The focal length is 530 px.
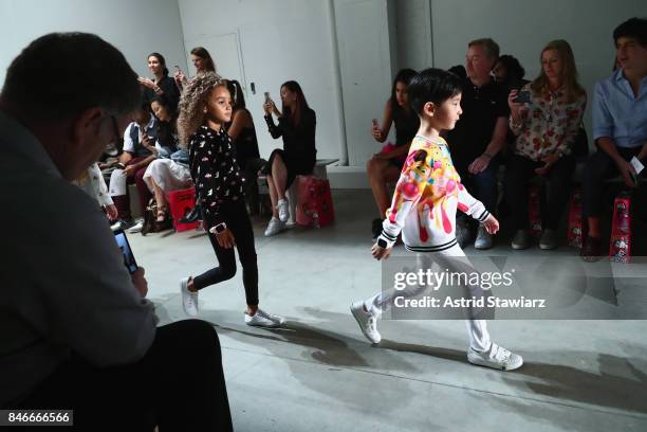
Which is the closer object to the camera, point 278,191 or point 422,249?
point 422,249

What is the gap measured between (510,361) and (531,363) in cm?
12

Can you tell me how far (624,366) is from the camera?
2.17 metres

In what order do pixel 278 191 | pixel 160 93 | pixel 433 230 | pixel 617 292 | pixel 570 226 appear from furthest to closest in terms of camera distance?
pixel 160 93 → pixel 278 191 → pixel 570 226 → pixel 617 292 → pixel 433 230

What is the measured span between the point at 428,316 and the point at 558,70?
189 centimetres

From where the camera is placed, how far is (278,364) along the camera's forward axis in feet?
8.14

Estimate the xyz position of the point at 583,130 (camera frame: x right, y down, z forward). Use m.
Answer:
(1.81, -0.59, 3.69)

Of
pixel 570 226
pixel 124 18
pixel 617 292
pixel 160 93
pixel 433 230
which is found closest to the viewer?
pixel 433 230

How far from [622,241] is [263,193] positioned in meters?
3.16

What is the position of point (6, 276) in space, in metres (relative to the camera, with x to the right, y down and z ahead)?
(-0.58, 0.11, 0.97)

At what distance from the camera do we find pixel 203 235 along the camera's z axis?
4887 mm

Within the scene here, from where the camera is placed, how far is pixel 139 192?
17.6 feet

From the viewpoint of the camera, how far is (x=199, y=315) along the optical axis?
3152 mm

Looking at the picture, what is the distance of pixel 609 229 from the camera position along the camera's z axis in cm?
369

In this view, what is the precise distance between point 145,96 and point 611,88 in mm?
4559

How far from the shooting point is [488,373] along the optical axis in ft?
7.29

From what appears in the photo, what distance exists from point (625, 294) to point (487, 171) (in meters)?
1.18

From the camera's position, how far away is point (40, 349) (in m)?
1.08

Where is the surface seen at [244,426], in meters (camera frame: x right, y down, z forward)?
(-0.30, 0.81, 2.04)

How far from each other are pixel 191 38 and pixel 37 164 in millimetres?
6600

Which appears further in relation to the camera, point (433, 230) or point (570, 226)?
point (570, 226)

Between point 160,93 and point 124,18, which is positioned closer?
point 160,93

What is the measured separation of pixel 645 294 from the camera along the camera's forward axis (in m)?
2.78
